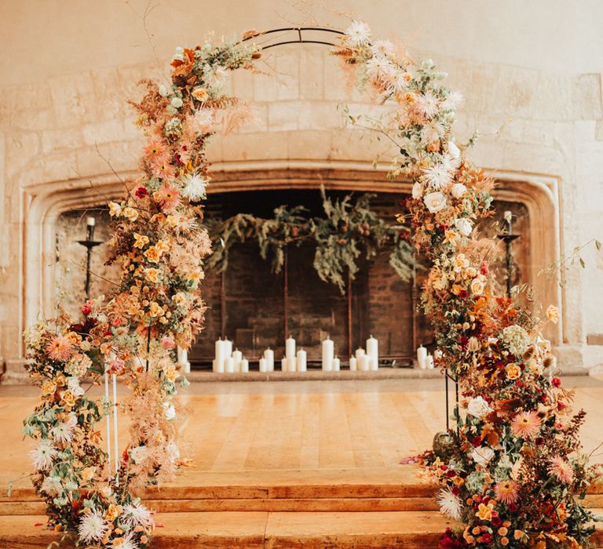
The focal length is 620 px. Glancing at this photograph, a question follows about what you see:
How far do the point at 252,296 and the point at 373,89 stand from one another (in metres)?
3.98

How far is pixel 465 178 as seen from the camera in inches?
126

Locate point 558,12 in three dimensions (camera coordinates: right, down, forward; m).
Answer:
(2.52, -2.57, 6.09)

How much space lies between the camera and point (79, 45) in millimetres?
6094

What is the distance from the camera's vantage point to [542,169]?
6145mm

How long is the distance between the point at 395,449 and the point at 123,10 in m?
4.83

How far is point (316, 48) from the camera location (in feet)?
19.6

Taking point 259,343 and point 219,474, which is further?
point 259,343

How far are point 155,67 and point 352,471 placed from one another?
445 cm

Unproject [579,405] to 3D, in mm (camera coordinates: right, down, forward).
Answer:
(2135, 1009, 4766)

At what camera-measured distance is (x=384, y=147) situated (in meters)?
5.98

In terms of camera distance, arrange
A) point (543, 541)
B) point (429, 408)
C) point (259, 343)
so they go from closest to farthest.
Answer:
point (543, 541) < point (429, 408) < point (259, 343)

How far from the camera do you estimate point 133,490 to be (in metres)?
3.00

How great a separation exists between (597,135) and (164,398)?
5176mm

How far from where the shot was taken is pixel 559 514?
2.51 meters

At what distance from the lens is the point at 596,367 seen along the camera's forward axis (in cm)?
620

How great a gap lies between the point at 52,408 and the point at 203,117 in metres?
1.62

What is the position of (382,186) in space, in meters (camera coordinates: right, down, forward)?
(0.83, -0.90, 6.33)

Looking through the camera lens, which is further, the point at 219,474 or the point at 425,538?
the point at 219,474

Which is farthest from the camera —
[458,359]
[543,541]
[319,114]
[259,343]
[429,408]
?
[259,343]

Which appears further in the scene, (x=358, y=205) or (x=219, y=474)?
(x=358, y=205)

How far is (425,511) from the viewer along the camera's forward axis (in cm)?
301

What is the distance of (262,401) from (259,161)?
2303mm
